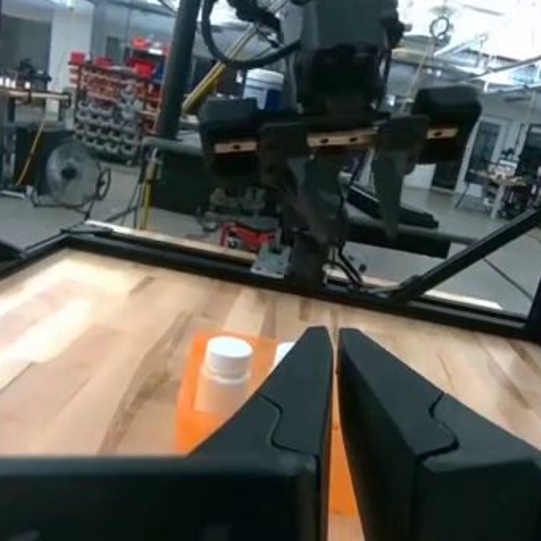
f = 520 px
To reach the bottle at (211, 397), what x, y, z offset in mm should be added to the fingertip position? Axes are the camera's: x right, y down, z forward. (-66, 81, 266)
